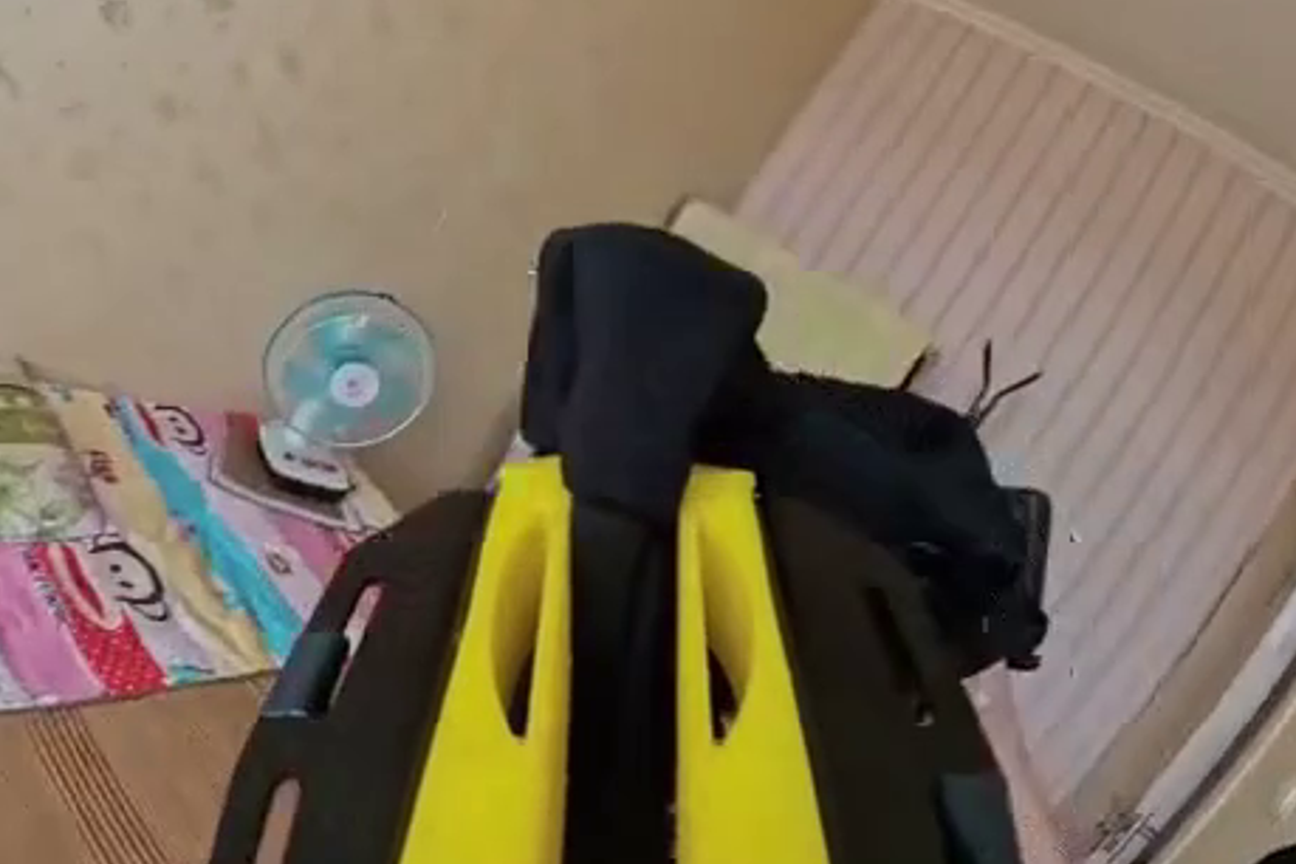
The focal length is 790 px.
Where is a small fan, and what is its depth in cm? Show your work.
Pixel: (340, 371)
Endpoints: (278, 332), (390, 436)
Size in pixels = sqrt((390 - 278)^2 + (436 - 332)^2) = 153 px
Actual size: about 37.5 cm
Depth = focal length * actual size / size in pixels = 790 * 37.5 / 153 = 193.6 cm
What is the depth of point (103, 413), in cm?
157.0
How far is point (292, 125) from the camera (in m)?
1.694
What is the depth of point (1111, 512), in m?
2.967
